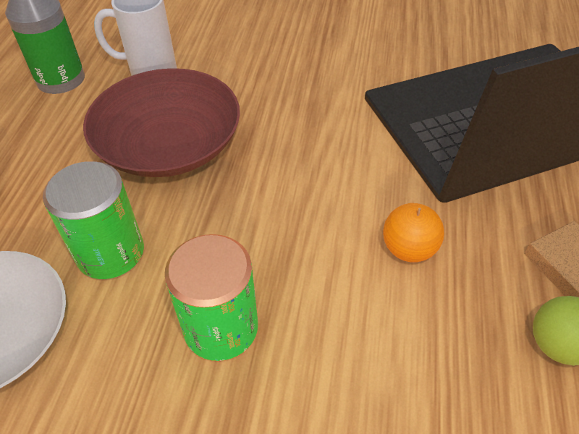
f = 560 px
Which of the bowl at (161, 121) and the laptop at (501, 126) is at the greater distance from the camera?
The bowl
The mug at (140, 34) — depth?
Approx. 74.0 centimetres
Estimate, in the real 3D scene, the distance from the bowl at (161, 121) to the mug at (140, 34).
Approx. 11.7 centimetres
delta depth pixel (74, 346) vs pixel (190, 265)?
Approx. 7.4 centimetres
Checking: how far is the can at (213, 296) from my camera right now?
Approx. 45.7 centimetres
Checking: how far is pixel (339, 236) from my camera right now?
Approx. 63.3 centimetres
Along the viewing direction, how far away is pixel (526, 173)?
Approx. 67.4 centimetres
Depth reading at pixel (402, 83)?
Approx. 78.5 centimetres
